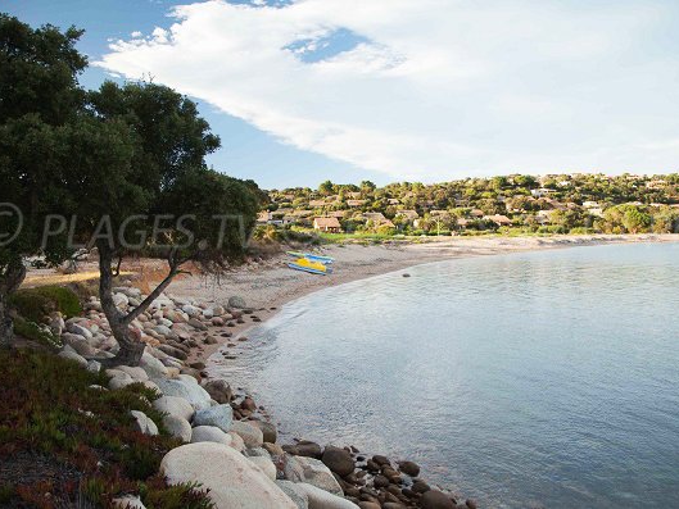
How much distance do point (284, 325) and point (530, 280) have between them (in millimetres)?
31759

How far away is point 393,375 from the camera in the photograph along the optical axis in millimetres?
19419

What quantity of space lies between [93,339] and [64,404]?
950 cm

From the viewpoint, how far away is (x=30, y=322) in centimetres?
1532

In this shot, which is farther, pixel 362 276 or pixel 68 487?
pixel 362 276

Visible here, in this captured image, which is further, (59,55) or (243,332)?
(243,332)

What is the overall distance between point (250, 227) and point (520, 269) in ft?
168

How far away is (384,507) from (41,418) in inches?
254

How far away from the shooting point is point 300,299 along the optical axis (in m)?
36.4

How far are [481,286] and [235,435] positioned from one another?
3833cm

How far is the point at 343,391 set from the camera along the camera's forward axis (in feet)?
56.2

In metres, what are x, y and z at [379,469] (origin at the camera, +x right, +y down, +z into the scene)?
(0.94, 5.09, 11.67)

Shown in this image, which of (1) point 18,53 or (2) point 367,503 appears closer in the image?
(2) point 367,503

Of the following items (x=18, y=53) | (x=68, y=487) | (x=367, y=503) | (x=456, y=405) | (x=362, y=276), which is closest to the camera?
(x=68, y=487)

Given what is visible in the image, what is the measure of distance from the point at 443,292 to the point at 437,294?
91cm

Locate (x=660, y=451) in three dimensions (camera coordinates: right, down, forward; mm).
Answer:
(8577, 5283, 13208)

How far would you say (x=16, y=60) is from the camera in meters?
10.9

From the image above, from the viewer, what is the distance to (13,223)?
34.4 feet

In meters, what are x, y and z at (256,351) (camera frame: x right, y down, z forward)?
(-3.65, 4.27, 21.63)

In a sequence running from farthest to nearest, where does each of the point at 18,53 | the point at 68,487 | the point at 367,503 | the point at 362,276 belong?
the point at 362,276, the point at 18,53, the point at 367,503, the point at 68,487

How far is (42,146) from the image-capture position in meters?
9.72

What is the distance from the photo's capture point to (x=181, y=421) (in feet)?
31.9

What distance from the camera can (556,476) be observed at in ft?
38.7
